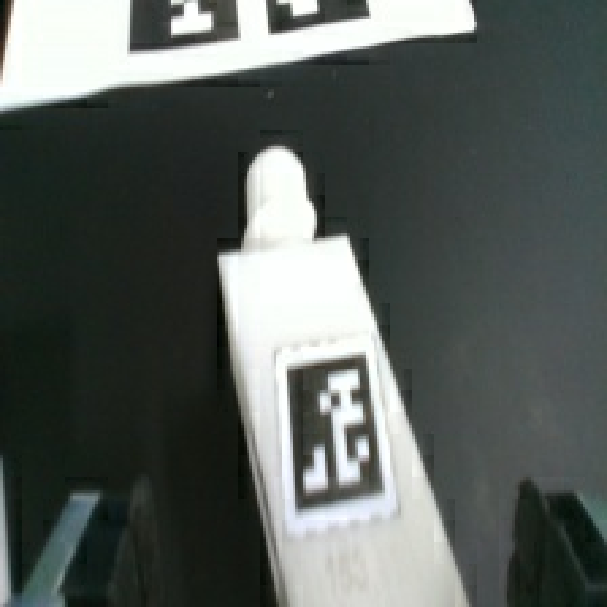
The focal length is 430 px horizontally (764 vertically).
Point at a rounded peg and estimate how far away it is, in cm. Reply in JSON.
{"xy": [277, 185], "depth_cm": 13.8}
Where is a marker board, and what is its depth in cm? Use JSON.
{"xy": [245, 42], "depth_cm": 19.6}
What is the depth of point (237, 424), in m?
0.138
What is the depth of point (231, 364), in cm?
14.4
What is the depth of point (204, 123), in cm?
18.0
